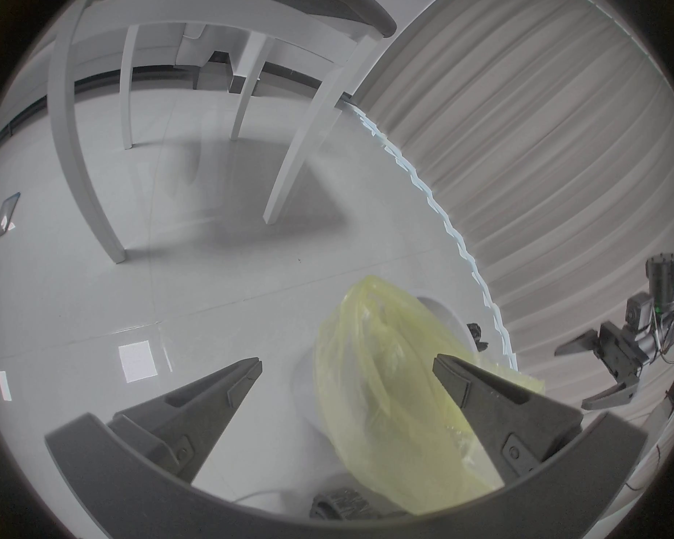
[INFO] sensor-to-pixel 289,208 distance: 19.5 in.
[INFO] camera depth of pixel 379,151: 46.2 in.
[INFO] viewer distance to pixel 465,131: 36.4 in.
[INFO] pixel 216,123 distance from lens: 19.4 in.
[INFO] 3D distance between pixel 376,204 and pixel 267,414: 30.3 in.
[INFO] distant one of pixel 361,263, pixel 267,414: Pixel 361,263.
